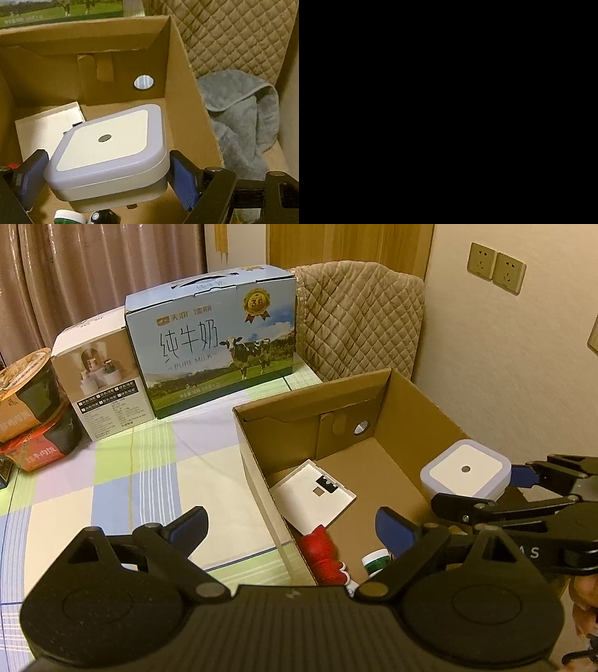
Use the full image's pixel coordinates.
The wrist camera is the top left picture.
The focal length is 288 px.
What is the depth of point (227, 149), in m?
0.588
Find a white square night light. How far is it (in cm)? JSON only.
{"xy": [108, 148], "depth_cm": 12.9}
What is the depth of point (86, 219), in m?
0.265
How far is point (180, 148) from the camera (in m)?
0.298
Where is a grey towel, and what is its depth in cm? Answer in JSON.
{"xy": [242, 112], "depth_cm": 62.7}
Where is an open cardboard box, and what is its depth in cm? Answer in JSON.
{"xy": [78, 28], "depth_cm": 30.2}
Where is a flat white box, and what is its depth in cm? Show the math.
Location: (47, 124)
Edges: (18, 143), (85, 120)
Apparent size = √((85 - 18)² + (143 - 120)²) = 71 px
Physical size ≈ 9.0 cm
Depth = focal length · physical size / apparent size = 288 · 9.0 / 71 = 36.5 cm
